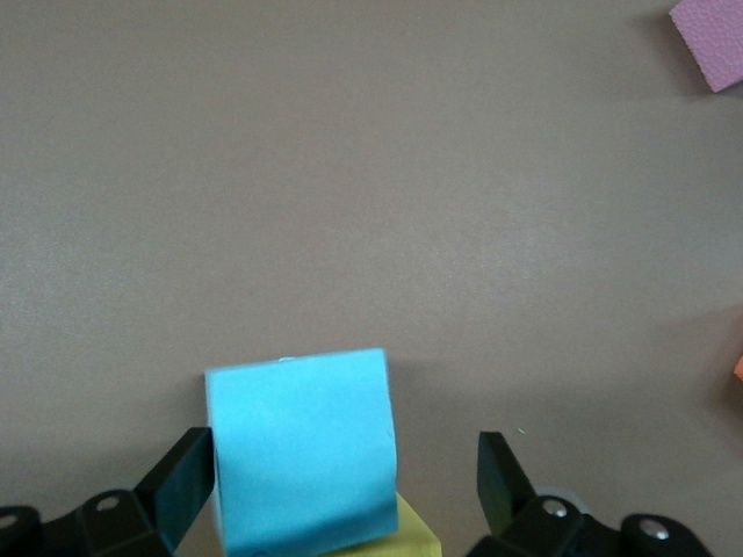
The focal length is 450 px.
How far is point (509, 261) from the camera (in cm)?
23.5
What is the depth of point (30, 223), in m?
0.195
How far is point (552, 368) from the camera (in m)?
0.230
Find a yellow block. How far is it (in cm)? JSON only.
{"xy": [413, 540], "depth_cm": 14.9}
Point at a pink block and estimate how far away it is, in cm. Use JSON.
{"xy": [711, 23], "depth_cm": 26.4}
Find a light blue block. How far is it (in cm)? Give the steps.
Location: (303, 426)
Edge pixels: (216, 466), (395, 446)
Apparent size = √((395 - 216)² + (466 - 446)²) = 180 px
Actual size ≈ 5.7 cm
Distance from the camera = focal length × actual size / apparent size = 450 × 5.7 / 180 = 14.2 cm
